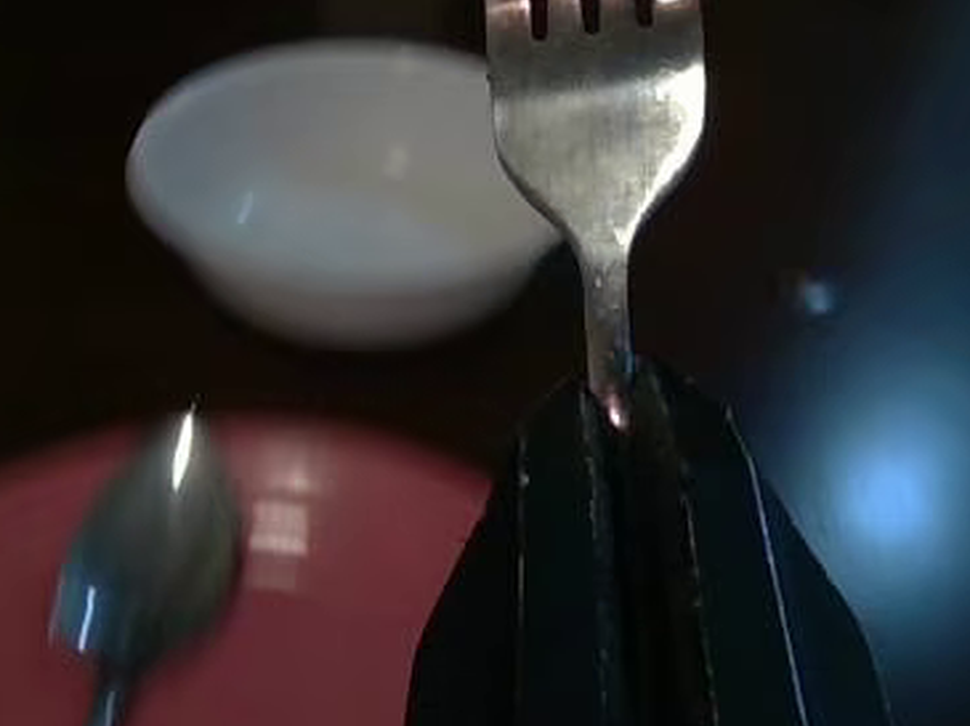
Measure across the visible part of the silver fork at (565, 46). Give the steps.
Physical span ≈ 2.4 cm
Edges: (487, 52), (699, 38)
Span in the image = √((699 - 487)² + (52 - 38)²) = 212 px
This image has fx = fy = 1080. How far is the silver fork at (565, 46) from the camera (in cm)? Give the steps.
Depth = focal length · physical span / span in the image = 1080 · 2.4 / 212 = 12.2 cm
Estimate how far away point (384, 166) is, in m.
0.39
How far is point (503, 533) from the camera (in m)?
0.09
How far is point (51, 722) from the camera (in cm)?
21.1
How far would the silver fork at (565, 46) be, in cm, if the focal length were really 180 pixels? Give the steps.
Depth = focal length · physical span / span in the image = 180 · 2.4 / 212 = 2.0 cm
